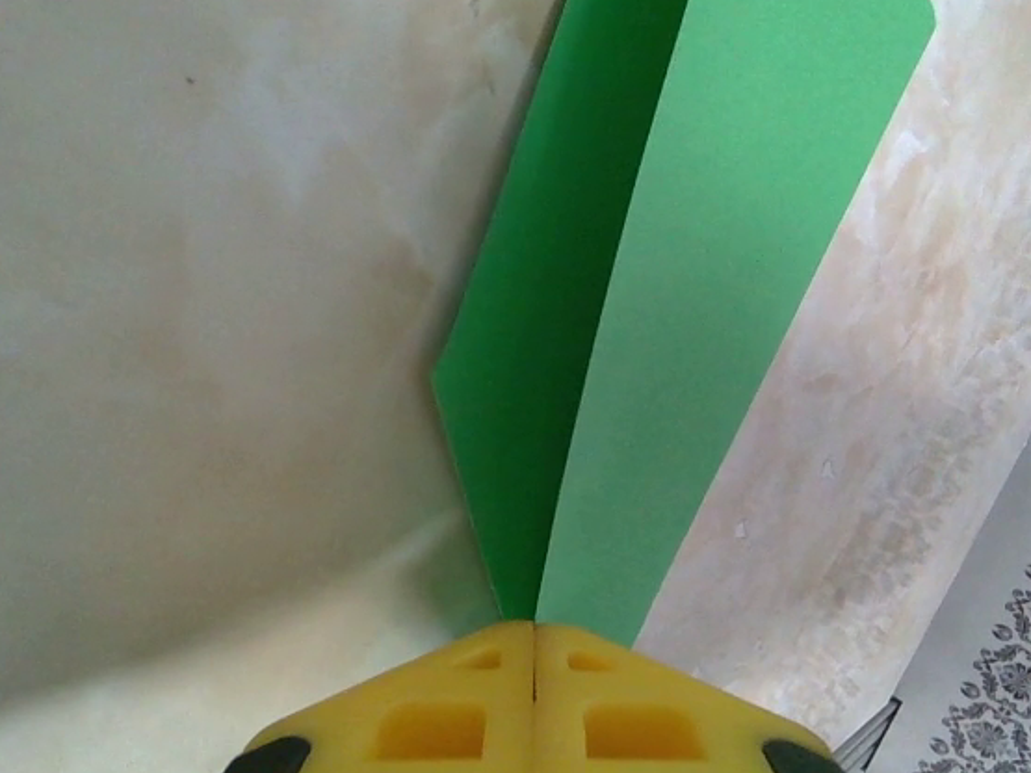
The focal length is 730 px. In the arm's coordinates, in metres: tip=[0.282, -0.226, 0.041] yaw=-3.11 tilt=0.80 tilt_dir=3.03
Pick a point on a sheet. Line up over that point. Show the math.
Sheet: pixel (727, 222)
Spot straight below the gripper: (403, 553)
Offset right in the picture ≈ 0.067 m
Offset up in the picture ≈ 0.038 m
Picture right, in the arm's axes = (cos(yaw), sin(yaw)) = (cos(-3.11), sin(-3.11)) = (-1.000, -0.032)
Picture up, in the arm's axes = (-sin(yaw), cos(yaw)) = (0.032, -1.000)
Move = offset right × picture right + offset up × picture up = 0.067 × (-1.000, -0.032) + 0.038 × (0.032, -1.000) = (-0.066, -0.040) m
Goal = tip + move = (0.282, -0.226) + (-0.066, -0.040) = (0.216, -0.266) m
Length of the move = √((-0.066)² + (-0.040)²) = 0.077 m
Lined up before the move (within 0.02 m)? 0.077 ≥ 0.02, so no
